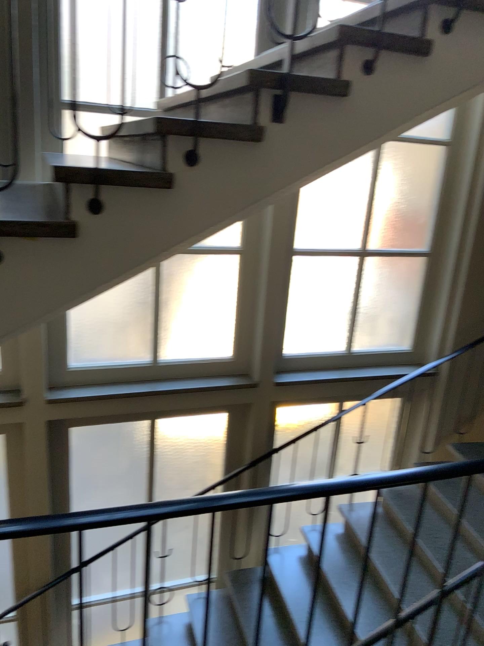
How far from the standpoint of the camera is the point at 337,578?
3830mm

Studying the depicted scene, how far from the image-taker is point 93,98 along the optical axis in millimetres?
3314

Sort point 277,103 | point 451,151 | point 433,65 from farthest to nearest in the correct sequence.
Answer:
point 451,151 > point 433,65 > point 277,103

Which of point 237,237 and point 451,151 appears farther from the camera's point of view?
point 451,151

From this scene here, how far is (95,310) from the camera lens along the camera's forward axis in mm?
3852

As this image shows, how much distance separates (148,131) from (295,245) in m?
1.98

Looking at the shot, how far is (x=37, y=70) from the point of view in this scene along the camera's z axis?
10.3 feet

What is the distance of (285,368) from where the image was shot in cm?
425

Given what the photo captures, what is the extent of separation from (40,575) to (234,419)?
6.05 ft

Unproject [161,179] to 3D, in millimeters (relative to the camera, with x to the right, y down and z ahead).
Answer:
(-249, -427, 1677)

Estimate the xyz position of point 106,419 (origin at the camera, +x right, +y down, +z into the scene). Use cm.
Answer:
(-96, 73, 380)

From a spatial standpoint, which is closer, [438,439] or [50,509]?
[50,509]

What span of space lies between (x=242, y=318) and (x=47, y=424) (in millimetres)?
1582

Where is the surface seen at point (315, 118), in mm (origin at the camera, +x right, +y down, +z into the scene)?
(246, -655, 1784)

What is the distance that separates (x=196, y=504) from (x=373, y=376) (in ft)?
11.7

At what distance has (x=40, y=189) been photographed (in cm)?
205

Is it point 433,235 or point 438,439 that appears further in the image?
point 438,439

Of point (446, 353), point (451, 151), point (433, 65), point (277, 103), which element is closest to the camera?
point (277, 103)

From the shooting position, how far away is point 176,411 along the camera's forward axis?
13.0ft

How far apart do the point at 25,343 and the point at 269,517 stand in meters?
2.49

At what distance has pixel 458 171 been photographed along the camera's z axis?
14.0ft

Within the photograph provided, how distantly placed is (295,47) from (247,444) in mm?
3212

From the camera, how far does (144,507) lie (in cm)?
111
